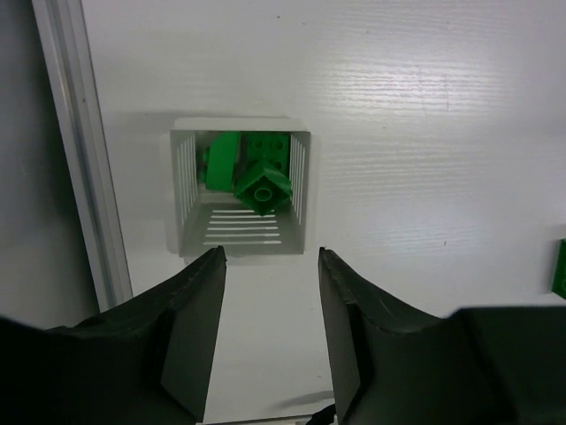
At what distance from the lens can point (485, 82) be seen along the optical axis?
292mm

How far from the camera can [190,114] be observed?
10.85 inches

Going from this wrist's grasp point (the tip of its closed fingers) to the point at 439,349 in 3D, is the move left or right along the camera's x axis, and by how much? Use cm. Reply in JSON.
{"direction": "right", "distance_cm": 2.5}

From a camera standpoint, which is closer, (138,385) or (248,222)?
(138,385)

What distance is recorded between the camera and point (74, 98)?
0.271m

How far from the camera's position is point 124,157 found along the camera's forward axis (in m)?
0.281

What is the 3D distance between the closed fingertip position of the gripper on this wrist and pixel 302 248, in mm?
64

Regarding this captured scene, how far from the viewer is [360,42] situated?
0.271 meters

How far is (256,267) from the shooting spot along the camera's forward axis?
32.8cm

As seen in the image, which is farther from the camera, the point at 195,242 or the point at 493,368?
the point at 195,242

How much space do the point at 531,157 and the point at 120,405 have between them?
14.75 inches

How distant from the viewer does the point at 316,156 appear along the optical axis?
0.191m

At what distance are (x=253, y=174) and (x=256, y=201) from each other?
22mm

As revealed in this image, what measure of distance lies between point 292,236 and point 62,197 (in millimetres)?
222

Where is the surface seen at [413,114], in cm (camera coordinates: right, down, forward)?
(10.9, -8.4, 29.5)

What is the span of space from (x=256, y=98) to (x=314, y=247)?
143 millimetres

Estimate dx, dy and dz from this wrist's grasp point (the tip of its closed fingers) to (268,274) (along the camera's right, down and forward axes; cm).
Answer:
(-1.0, 4.1, 18.2)

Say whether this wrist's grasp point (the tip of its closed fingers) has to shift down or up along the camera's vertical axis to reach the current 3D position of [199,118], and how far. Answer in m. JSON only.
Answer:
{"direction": "up", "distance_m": 0.093}

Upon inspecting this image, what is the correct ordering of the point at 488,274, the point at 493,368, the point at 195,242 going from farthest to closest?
the point at 488,274 → the point at 195,242 → the point at 493,368

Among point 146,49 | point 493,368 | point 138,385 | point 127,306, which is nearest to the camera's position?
point 493,368

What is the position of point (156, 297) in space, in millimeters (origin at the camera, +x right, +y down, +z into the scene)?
(-34, 22, 91)

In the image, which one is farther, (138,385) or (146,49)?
(146,49)

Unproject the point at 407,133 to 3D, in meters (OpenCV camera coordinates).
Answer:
(0.105, -0.069, 0.299)

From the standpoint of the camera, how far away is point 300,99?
28.1cm

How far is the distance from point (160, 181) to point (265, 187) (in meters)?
0.100

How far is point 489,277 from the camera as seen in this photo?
0.360m

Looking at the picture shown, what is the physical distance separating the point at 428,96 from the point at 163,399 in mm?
296
